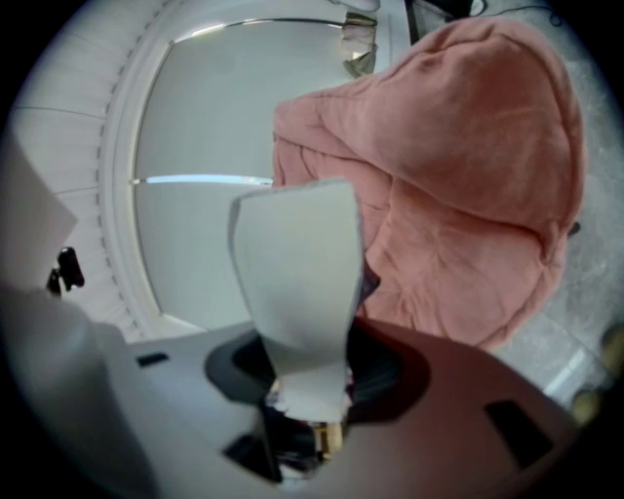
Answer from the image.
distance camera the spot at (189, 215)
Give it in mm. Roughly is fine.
998
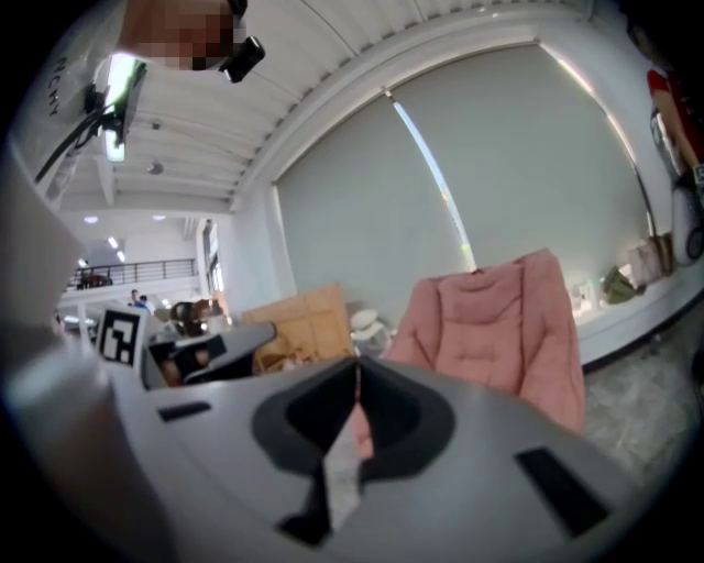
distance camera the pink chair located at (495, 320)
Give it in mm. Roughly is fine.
514
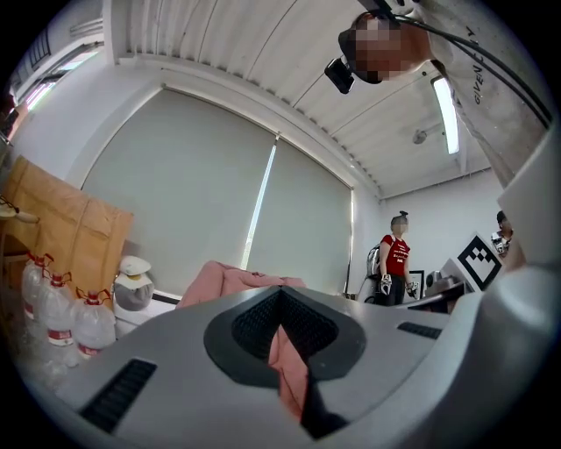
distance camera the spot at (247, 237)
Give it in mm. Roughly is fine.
1188
